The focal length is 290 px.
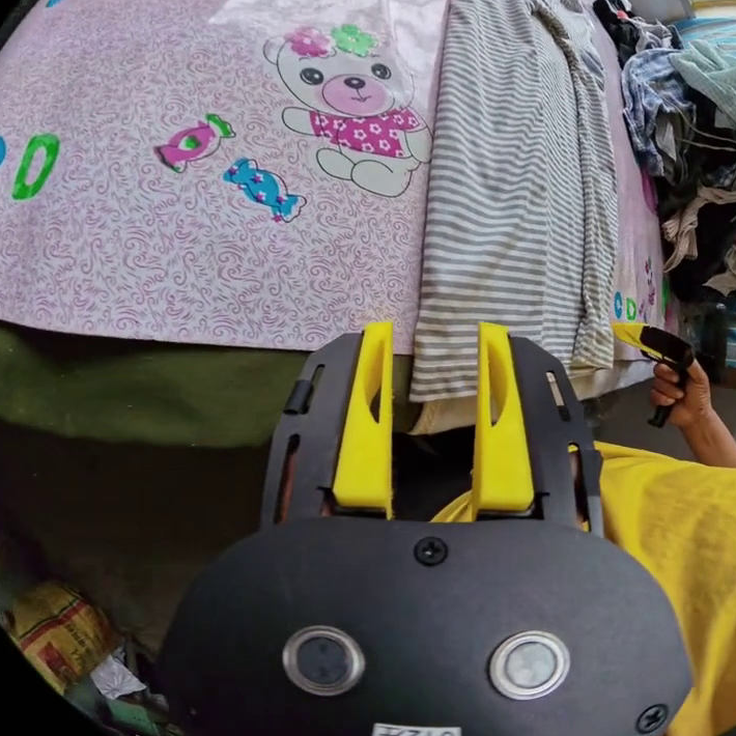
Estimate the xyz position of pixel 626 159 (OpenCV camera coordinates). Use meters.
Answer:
(0.555, -0.452, 0.355)

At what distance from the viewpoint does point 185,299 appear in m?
0.153

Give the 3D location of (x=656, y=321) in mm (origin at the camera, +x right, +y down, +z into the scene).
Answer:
(832, -108, 563)

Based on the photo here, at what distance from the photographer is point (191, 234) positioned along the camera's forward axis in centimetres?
14.5

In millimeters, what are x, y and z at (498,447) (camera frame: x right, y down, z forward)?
(34, 22, 71)

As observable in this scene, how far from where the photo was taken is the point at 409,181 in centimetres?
19.3

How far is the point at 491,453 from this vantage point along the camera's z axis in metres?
0.070

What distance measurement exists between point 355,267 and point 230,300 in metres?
0.084

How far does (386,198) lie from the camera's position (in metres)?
0.189

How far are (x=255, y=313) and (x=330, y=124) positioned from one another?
0.140 meters

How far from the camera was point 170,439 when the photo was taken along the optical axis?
16.9 cm

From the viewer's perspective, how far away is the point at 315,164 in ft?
0.540

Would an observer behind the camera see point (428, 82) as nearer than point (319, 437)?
No

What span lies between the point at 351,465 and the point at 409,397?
15.9cm

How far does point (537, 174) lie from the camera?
201mm

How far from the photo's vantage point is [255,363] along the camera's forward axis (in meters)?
0.181

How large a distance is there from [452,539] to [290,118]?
0.233 meters

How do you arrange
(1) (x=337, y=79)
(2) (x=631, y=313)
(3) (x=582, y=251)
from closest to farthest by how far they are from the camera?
(1) (x=337, y=79) < (3) (x=582, y=251) < (2) (x=631, y=313)

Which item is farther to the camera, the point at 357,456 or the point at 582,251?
the point at 582,251

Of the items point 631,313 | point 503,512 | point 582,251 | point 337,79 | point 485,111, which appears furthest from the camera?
point 631,313

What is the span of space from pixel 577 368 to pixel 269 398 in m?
0.372

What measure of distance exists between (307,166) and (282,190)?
0.080ft
